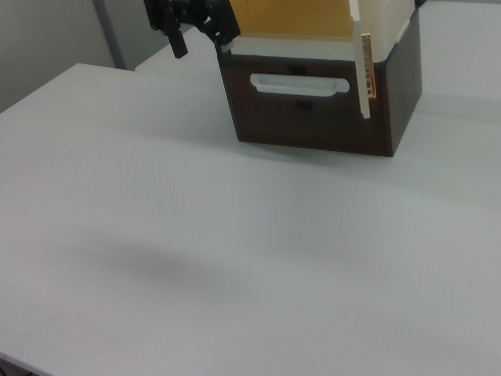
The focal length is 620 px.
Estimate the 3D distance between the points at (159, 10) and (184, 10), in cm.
7.9
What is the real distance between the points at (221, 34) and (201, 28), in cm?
3.2
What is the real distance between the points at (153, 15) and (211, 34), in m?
0.11
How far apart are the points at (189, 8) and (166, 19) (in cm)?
5.5
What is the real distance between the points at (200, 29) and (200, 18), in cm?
1.4
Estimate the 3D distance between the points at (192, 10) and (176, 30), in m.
0.08
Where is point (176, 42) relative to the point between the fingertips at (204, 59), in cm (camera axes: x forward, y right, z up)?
0.7, -4.2, 2.6
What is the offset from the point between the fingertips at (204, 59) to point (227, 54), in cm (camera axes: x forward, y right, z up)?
-4.3, 4.1, 0.2
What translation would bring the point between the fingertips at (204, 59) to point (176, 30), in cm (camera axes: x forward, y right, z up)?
0.4, -4.1, 4.4
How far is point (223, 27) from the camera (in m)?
0.82
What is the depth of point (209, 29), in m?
0.84
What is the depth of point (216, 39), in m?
0.84
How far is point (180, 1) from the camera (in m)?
0.84
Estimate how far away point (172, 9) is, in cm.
84.6
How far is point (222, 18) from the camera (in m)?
0.82
